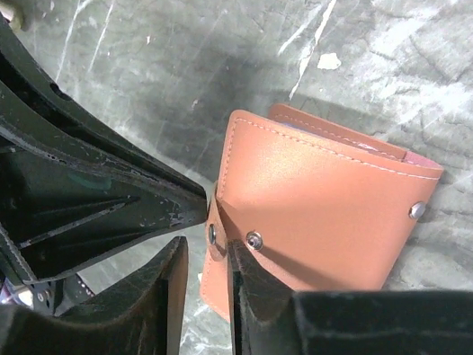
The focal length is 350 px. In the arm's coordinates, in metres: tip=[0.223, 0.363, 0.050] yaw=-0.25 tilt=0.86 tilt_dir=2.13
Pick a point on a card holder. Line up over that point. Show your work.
Card holder: at (325, 199)
Spot straight below the gripper: (235, 230)
Offset right in the image ≈ 0.039 m
Offset up in the image ≈ 0.022 m
Image right, in the arm's axes = (cos(yaw), sin(yaw)) = (cos(-0.25), sin(-0.25)) = (0.969, -0.247)
Image up, in the arm's axes = (-sin(yaw), cos(yaw)) = (0.247, 0.969)
Move = offset right × image right + offset up × image up = 0.039 × (0.969, -0.247) + 0.022 × (0.247, 0.969) = (0.043, 0.012) m
Target = tip + move = (0.223, 0.363) + (0.043, 0.012) = (0.266, 0.375) m
Length of the move = √(0.043² + 0.012²) = 0.045 m
Lined up to begin with (within 0.02 m)? 0.045 ≥ 0.02, so no
